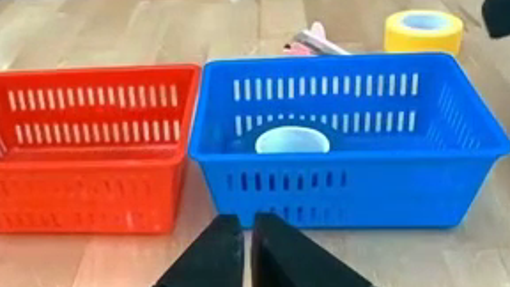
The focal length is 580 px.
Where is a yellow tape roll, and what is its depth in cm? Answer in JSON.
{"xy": [418, 29], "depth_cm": 44.4}
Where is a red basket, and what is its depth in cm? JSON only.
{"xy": [55, 135], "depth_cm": 40.3}
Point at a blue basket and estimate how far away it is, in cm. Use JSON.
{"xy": [394, 105], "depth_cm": 37.3}
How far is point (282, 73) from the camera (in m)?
0.37
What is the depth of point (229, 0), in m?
0.66
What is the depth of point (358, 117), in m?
0.38
